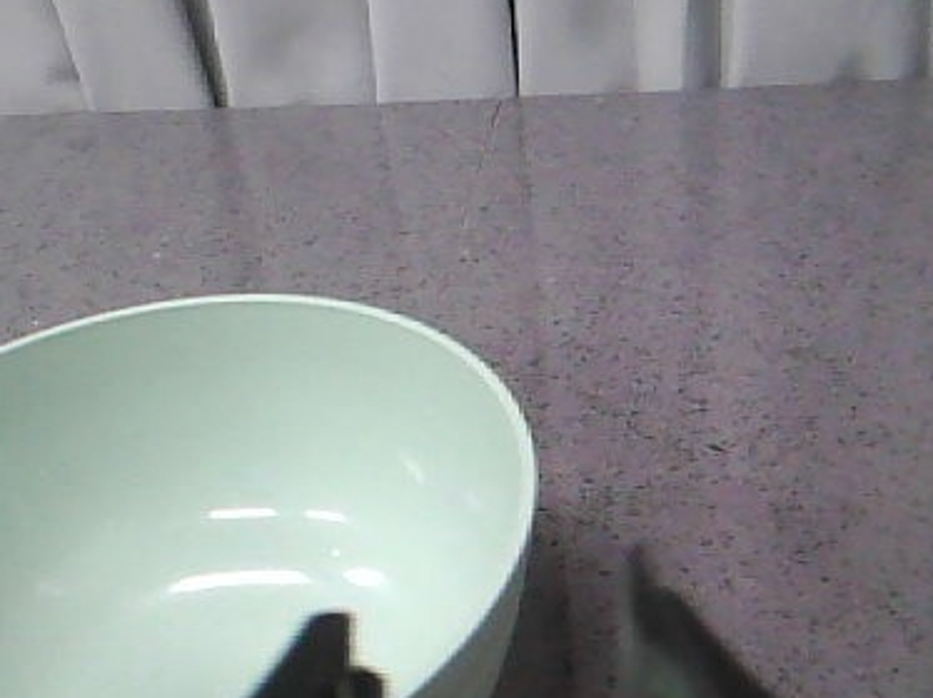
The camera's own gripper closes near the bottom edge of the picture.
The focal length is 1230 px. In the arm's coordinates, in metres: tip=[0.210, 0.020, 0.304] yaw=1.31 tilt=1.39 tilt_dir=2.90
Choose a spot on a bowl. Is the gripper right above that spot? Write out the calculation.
Bowl: pixel (21, 592)
Where the gripper would land: below the picture
Error right in the picture ≈ -0.160 m
Error up in the picture ≈ 0.200 m
Picture right, in the arm's axes = (cos(yaw), sin(yaw)) = (cos(1.31), sin(1.31)) = (0.258, 0.966)
Picture up, in the arm's axes = (-sin(yaw), cos(yaw)) = (-0.966, 0.258)
Move = error right * picture right + error up * picture up = -0.160 * (0.258, 0.966) + 0.200 * (-0.966, 0.258) = (-0.234, -0.103) m
Goal = tip + move = (0.210, 0.020) + (-0.234, -0.103) = (-0.024, -0.083) m
Distance to move = sqrt((-0.234)^2 + (-0.103)^2) = 0.256 m
Lined up (within 0.02 m)? 0.256 >= 0.02, so no
